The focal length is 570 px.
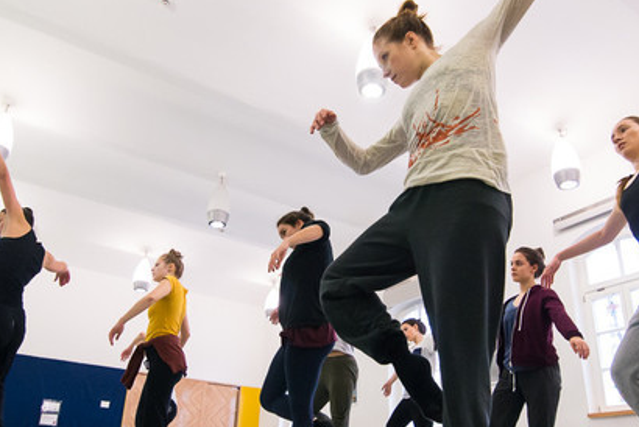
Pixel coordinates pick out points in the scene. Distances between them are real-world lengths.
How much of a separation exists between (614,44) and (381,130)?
7.83 ft

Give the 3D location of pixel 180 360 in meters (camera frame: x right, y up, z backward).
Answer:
(-0.78, -0.82, -3.16)

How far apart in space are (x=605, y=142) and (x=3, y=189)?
6.33 m

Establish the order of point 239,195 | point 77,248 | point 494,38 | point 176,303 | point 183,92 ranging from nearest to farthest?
point 494,38, point 176,303, point 183,92, point 239,195, point 77,248

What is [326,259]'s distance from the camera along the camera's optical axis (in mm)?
2775

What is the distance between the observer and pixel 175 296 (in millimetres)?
3322

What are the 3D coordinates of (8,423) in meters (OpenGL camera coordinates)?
(-5.33, -3.58, -9.47)

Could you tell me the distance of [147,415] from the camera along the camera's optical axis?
10.3 ft

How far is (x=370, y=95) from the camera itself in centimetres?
452

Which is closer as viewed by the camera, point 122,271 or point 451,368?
point 451,368

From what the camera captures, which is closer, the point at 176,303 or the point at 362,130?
the point at 176,303

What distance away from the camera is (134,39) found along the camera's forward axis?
5.38 meters

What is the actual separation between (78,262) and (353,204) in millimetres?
5673

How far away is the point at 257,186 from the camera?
766cm

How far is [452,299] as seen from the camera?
1.30 metres

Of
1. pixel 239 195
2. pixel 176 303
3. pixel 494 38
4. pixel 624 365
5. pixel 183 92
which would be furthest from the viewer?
pixel 239 195

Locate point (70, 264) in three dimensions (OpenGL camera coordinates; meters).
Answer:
(-4.77, -0.96, -10.63)

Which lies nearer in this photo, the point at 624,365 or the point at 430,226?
the point at 430,226

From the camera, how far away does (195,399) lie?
1189cm

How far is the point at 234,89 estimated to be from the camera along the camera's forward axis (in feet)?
19.7

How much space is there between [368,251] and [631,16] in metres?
4.80

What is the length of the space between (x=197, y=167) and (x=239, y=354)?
20.7 ft

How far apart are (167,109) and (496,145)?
17.7ft
